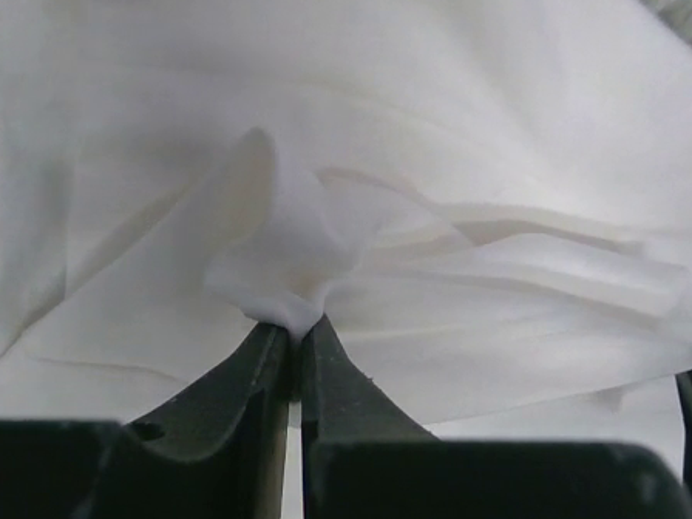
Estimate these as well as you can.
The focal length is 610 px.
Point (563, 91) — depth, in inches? Relative to the camera, point (563, 91) sits at a depth of 7.8 in.
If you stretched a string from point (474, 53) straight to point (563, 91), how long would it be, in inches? Measured in 3D, the distance from point (474, 53) to point (563, 91) is 1.7 in.
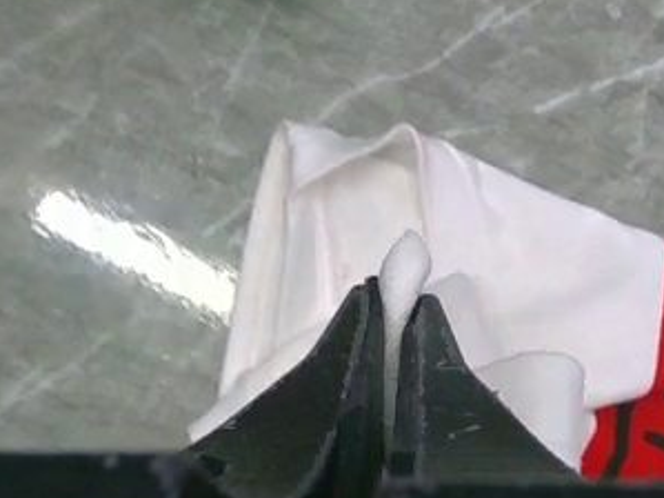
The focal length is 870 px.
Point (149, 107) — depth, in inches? Relative to the camera, point (149, 107) sits at a depth of 13.7 in.
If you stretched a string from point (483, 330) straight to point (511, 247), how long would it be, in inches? Measured in 3D, the distance from point (483, 330) to point (511, 247) is 1.5 in.
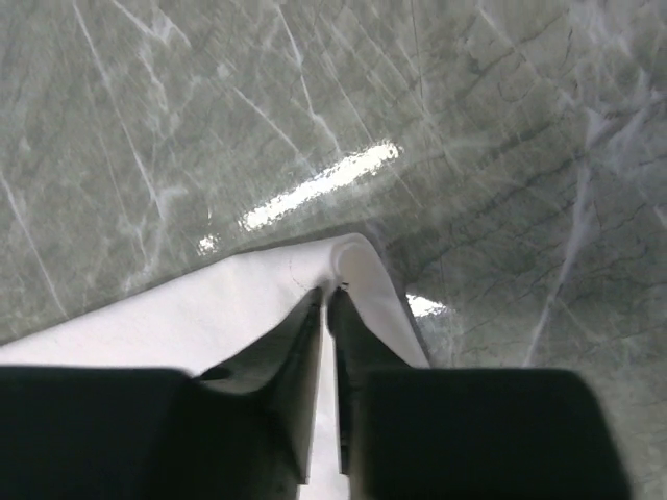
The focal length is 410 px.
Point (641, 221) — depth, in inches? Relative to the camera, point (641, 221) sits at a depth of 4.6 in.
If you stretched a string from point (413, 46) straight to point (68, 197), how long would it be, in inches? Measured in 3D, the distance from point (413, 46) to point (68, 197) is 7.7 in.
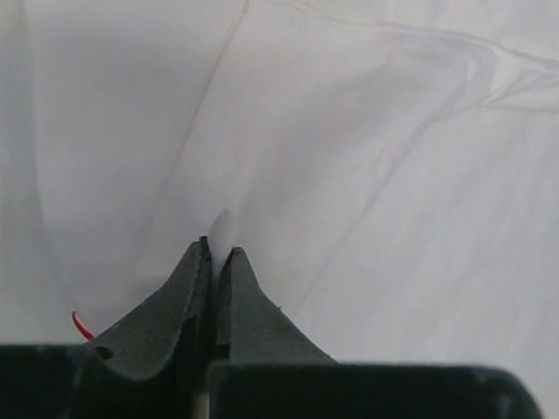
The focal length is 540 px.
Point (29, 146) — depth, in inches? Relative to the camera, point (29, 146) sits at a depth of 7.2 in.
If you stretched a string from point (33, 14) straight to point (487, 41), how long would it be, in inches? Measured in 3D, the distance from point (33, 14) to point (487, 41) is 8.4 in.
